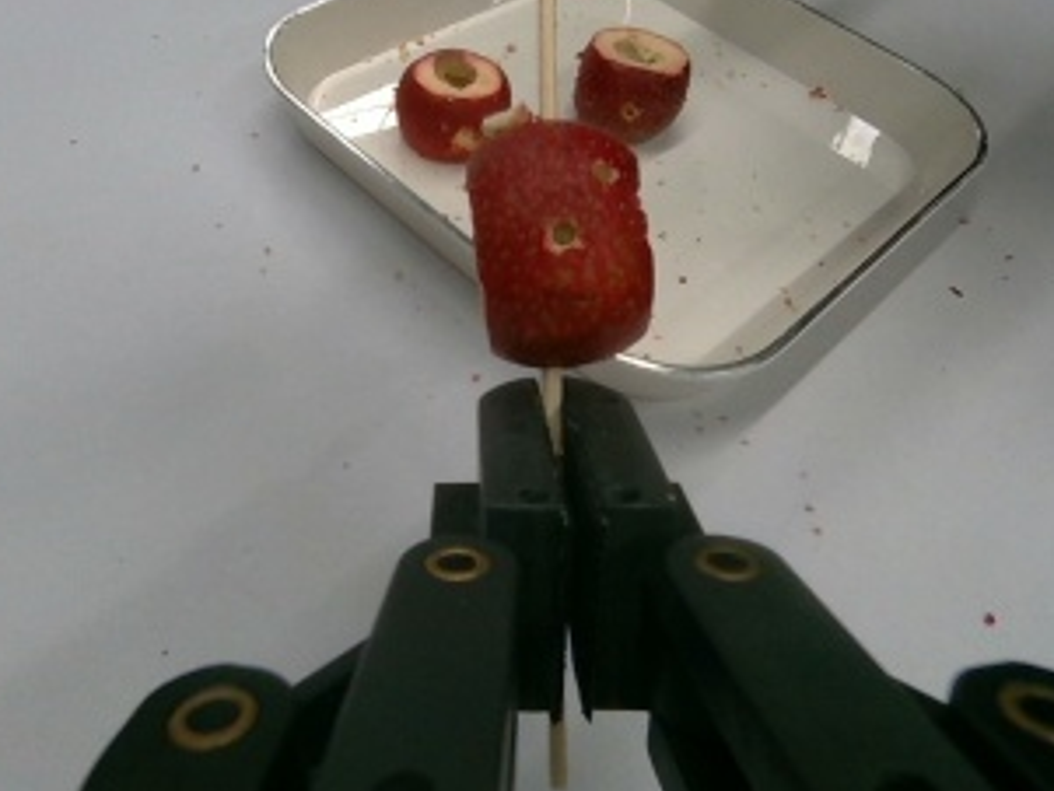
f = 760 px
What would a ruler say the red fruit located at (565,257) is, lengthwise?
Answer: Roughly 2.4 centimetres.
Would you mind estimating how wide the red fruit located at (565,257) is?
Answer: Roughly 1.7 centimetres.
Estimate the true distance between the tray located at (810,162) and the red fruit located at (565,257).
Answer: Roughly 16.9 centimetres.
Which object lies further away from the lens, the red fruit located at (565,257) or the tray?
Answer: The tray.
